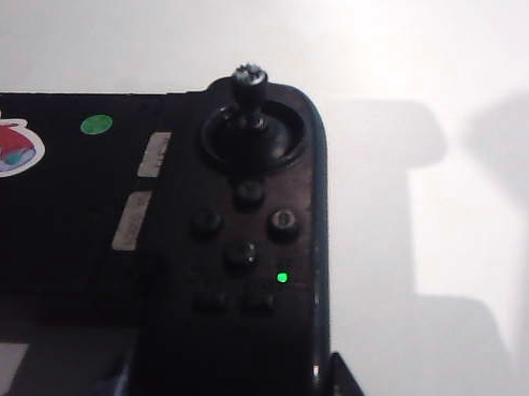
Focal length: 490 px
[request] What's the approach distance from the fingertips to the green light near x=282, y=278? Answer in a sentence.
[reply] The along-axis distance from the fingertips to the green light near x=282, y=278 works out to 1.2 centimetres.
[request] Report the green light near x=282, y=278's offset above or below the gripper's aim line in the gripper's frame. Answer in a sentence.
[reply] Measured in the wrist cam image, the green light near x=282, y=278's vertical distance from the end effector's aim line is 1.0 centimetres up.
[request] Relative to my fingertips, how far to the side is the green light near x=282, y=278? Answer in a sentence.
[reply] Taken left-right from the claw, the green light near x=282, y=278 is located 1.0 centimetres right.
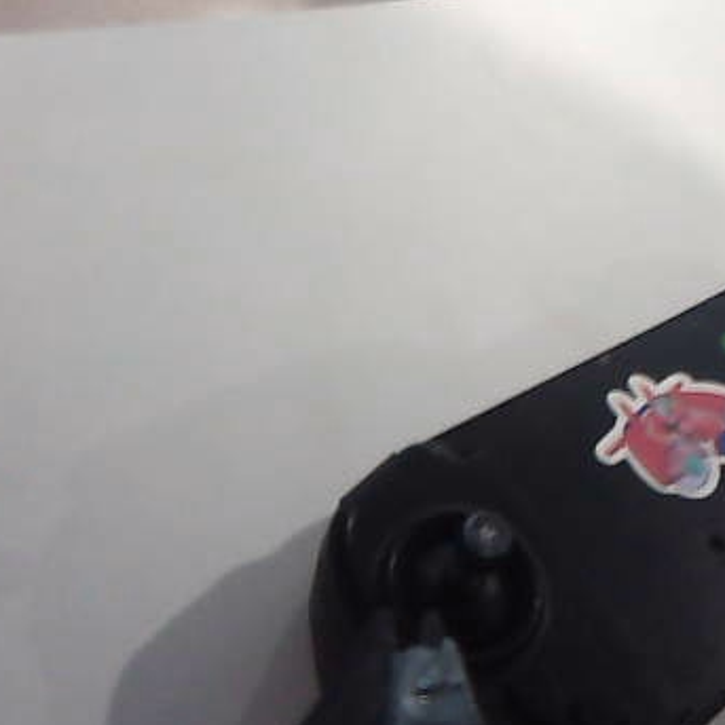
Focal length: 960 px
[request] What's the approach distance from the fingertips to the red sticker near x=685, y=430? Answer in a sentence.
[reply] The along-axis distance from the fingertips to the red sticker near x=685, y=430 works out to 13.0 centimetres.
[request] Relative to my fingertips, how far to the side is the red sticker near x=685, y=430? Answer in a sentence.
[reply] Taken left-right from the claw, the red sticker near x=685, y=430 is located 5.7 centimetres right.
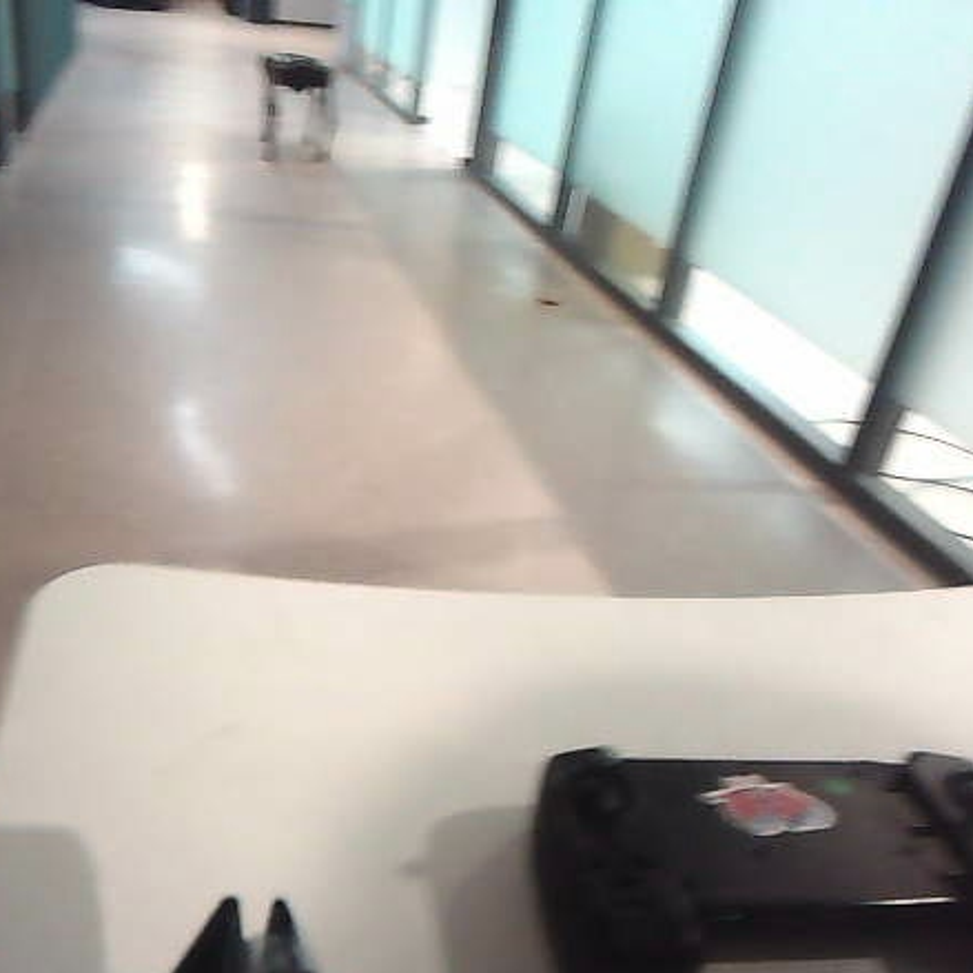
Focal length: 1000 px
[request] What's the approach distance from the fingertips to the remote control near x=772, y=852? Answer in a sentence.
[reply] The along-axis distance from the fingertips to the remote control near x=772, y=852 works out to 22.8 centimetres.
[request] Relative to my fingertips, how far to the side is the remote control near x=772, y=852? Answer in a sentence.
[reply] Taken left-right from the claw, the remote control near x=772, y=852 is located 17.6 centimetres right.
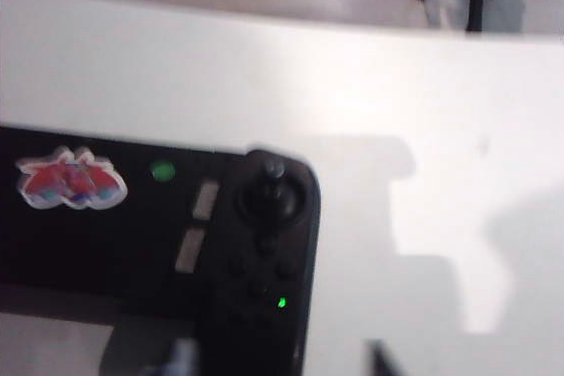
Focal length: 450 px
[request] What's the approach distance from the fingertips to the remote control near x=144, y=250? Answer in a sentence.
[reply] The along-axis distance from the fingertips to the remote control near x=144, y=250 works out to 7.5 centimetres.
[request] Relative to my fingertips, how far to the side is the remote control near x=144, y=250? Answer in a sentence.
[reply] Taken left-right from the claw, the remote control near x=144, y=250 is located 6.3 centimetres left.
